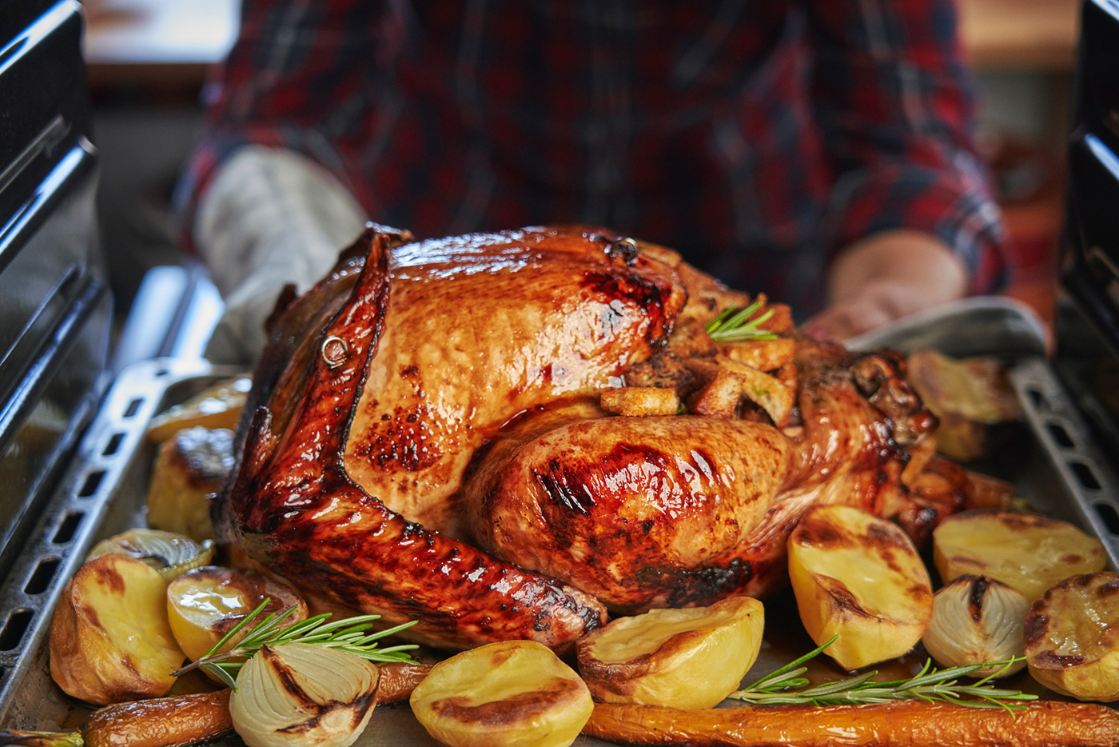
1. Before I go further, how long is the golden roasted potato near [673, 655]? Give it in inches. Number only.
2.7
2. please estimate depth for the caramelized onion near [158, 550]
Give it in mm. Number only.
598
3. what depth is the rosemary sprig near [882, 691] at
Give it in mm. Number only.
542
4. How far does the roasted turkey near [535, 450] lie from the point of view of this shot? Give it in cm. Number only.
55.0
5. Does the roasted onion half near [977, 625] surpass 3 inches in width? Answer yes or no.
no
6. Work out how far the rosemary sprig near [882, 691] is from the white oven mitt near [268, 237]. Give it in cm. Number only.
53.0
